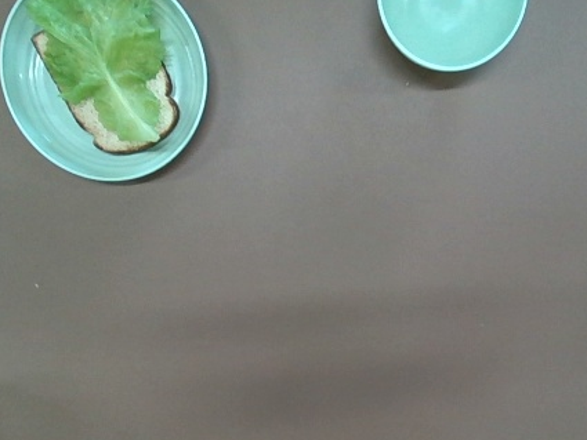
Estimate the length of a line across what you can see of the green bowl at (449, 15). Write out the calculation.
Physical span: about 12.9 cm
Opposite edges: (381, 17), (522, 17)
Span in the image = 522 - 381 = 141 px
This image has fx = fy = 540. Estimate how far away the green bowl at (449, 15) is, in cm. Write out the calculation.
Distance = focal length * physical span / span in the image = 540 * 12.9 / 141 = 49.4 cm
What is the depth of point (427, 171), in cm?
55.3
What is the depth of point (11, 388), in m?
0.599
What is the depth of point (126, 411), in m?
0.606
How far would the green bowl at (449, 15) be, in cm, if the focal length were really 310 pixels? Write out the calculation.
Distance = focal length * physical span / span in the image = 310 * 12.9 / 141 = 28.4 cm
